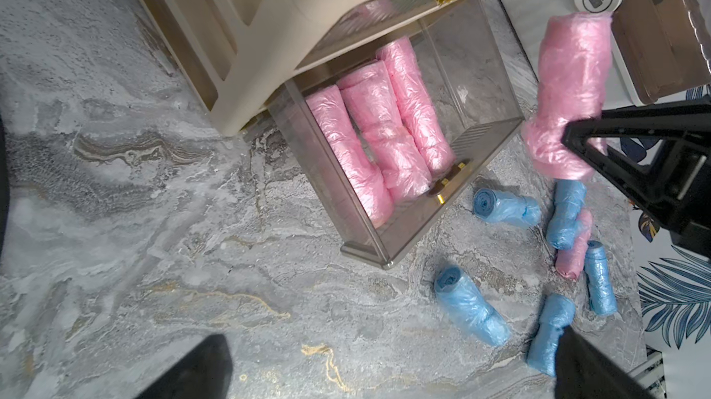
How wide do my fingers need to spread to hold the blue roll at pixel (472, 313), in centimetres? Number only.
4.3
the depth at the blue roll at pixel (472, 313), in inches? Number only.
15.1
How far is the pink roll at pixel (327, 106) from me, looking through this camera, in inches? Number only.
9.3
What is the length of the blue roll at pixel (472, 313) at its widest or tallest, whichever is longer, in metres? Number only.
0.105
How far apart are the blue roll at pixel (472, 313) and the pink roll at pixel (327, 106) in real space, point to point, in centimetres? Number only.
28.0
